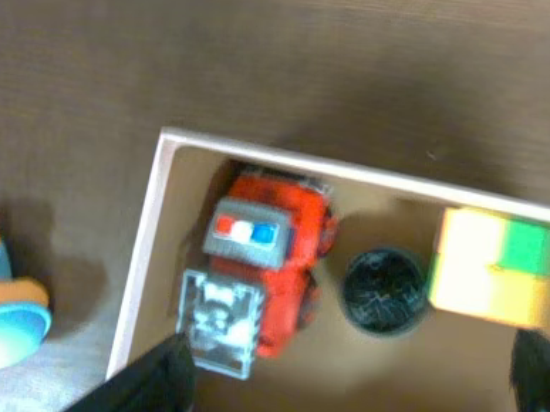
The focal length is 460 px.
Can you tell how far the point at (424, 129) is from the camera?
27.5cm
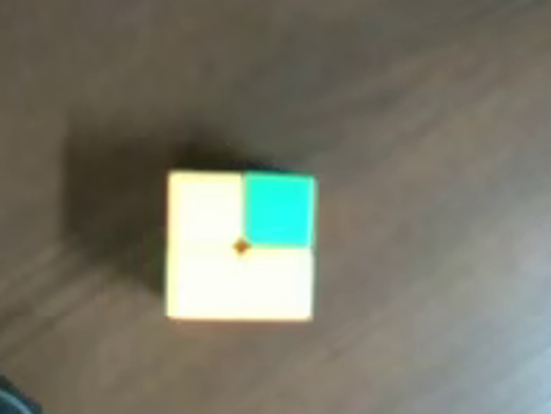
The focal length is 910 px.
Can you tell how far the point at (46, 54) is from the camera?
35.1cm
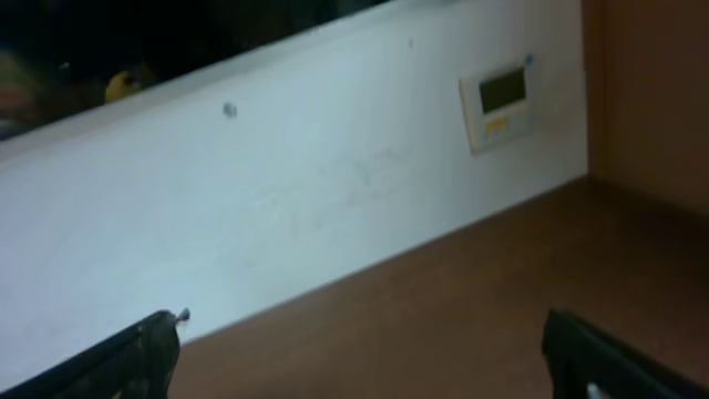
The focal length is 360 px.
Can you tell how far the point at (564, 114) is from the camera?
62.2cm
